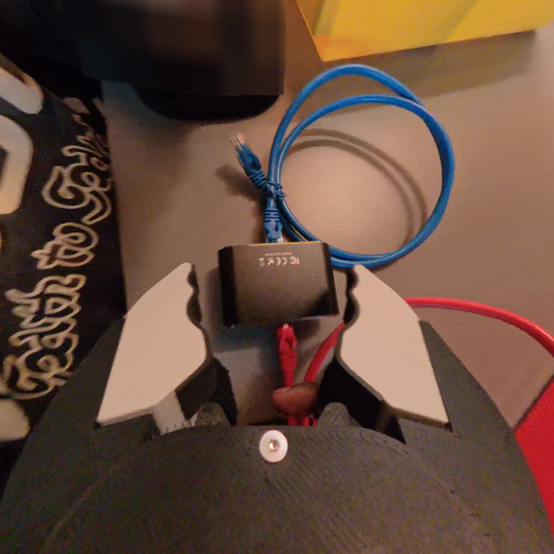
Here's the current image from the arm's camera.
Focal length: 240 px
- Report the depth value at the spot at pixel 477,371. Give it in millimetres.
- 192 mm
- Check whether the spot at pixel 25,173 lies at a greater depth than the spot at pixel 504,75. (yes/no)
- No
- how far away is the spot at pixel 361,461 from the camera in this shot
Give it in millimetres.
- 48 mm
